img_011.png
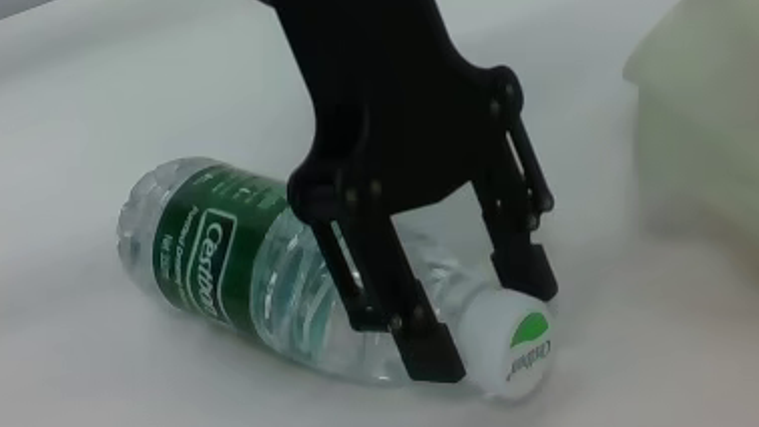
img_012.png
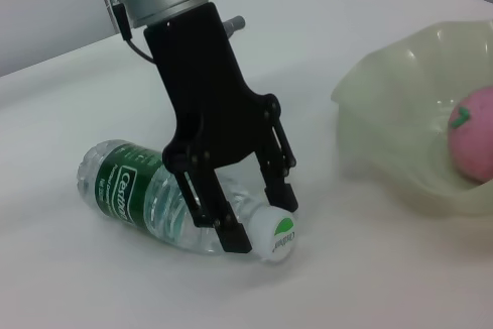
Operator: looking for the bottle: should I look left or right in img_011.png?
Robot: left
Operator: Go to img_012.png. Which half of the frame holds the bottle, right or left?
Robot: left
